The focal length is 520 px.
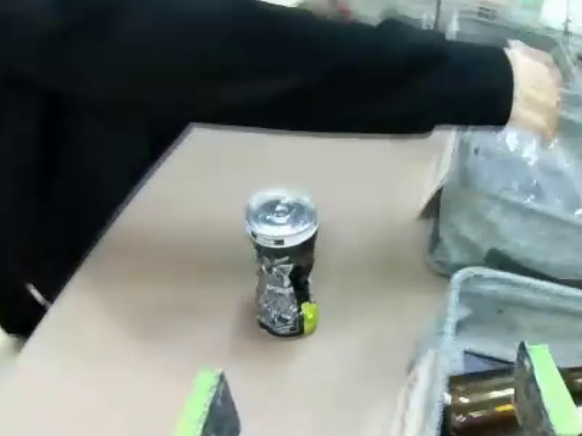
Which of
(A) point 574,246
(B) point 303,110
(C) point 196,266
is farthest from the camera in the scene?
(C) point 196,266

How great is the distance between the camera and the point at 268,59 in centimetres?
36.6

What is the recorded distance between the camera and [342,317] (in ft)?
1.548

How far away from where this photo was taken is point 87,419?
38.1 centimetres

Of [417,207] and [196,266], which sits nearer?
[196,266]

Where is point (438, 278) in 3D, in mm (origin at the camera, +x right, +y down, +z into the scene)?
(149, 61, 511)

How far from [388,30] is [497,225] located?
20.2cm

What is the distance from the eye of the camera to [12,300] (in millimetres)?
1262

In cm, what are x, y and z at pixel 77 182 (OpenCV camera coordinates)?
(-26.3, -4.5, 60.4)

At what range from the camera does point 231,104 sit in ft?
1.258

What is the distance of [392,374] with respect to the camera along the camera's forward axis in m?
0.424

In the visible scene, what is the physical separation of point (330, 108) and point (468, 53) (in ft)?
0.413

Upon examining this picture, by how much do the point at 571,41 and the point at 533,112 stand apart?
5.312 feet

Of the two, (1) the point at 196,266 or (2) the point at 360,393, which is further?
(1) the point at 196,266

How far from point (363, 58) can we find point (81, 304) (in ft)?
1.110

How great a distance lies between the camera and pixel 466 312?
43.4 cm

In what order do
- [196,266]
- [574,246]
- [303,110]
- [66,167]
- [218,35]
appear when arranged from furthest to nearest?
[66,167], [196,266], [574,246], [303,110], [218,35]

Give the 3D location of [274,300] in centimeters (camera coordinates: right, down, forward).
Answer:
(-1.4, 6.8, 43.0)

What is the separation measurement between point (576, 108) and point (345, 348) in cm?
54.1

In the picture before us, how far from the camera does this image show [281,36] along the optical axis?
363mm

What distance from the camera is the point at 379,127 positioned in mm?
412

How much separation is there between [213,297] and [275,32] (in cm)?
24.9
